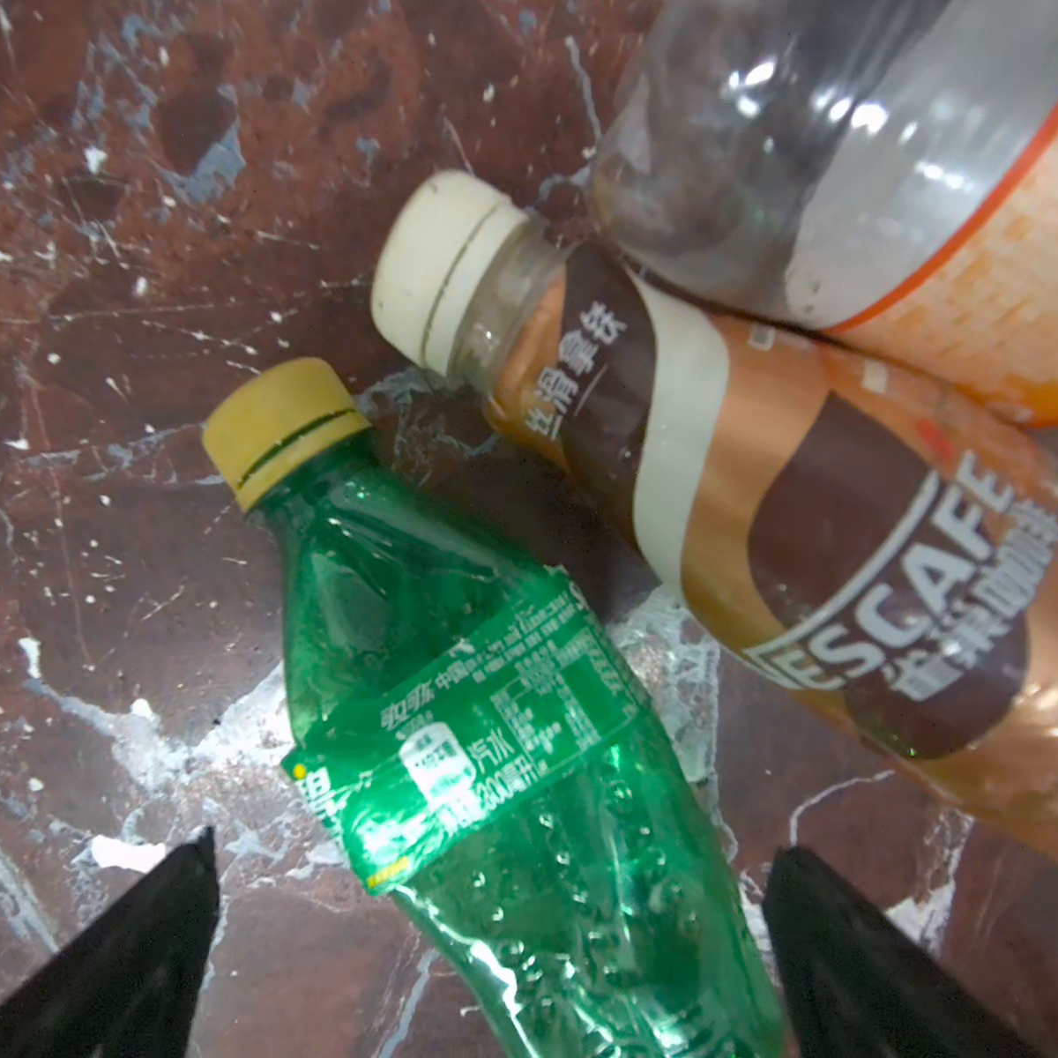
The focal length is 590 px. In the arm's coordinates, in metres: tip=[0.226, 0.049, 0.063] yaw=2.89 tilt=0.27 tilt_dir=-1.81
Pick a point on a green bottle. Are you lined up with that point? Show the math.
Green bottle: pixel (484, 769)
Spot straight below the gripper: (490, 796)
Gap right in the picture ~ -0.001 m
Gap up in the picture ~ 0.005 m
Picture right, in the arm's axes = (cos(yaw), sin(yaw)) = (cos(2.89), sin(2.89)) = (-0.969, 0.249)
Picture up, in the arm's axes = (-sin(yaw), cos(yaw)) = (-0.249, -0.969)
Move = gap right * picture right + gap up * picture up = -0.001 * (-0.969, 0.249) + 0.005 * (-0.249, -0.969) = (0.000, -0.005) m
Goal = tip + move = (0.226, 0.049) + (0.000, -0.005) = (0.226, 0.044) m
Length of the move = sqrt(0.000**2 + (-0.005)**2) = 0.005 m
Lined up (within 0.02 m)? 0.005 < 0.02, so yes
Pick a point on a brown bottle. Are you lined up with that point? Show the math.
Brown bottle: pixel (960, 600)
Spot straight below the gripper: (490, 796)
Gap right in the picture ~ 0.067 m
Gap up in the picture ~ 0.043 m
Picture right, in the arm's axes = (cos(yaw), sin(yaw)) = (cos(2.89), sin(2.89)) = (-0.969, 0.249)
Picture up, in the arm's axes = (-sin(yaw), cos(yaw)) = (-0.249, -0.969)
Move = gap right * picture right + gap up * picture up = 0.067 * (-0.969, 0.249) + 0.043 * (-0.249, -0.969) = (-0.076, -0.025) m
Goal = tip + move = (0.226, 0.049) + (-0.076, -0.025) = (0.150, 0.024) m
Length of the move = sqrt((-0.076)**2 + (-0.025)**2) = 0.080 m
Lined up (within 0.02 m)? 0.080 >= 0.02, so no
